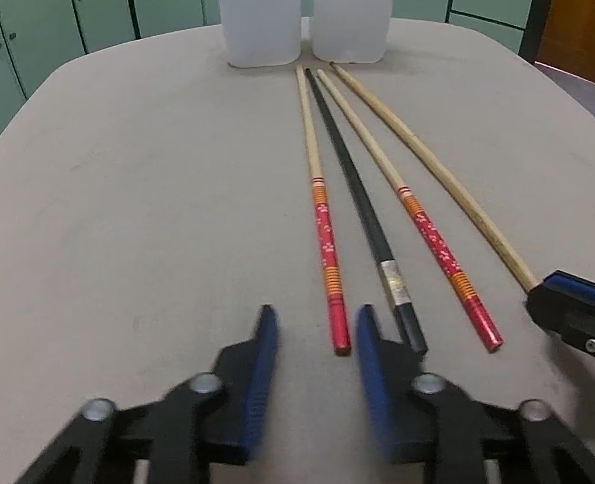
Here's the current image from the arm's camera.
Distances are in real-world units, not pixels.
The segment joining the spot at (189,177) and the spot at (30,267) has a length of 101 mm.
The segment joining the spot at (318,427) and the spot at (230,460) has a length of 46 mm.
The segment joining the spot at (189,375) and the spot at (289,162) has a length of 121 mm.
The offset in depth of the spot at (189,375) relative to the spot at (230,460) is 52 mm.
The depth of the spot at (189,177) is 186 mm.
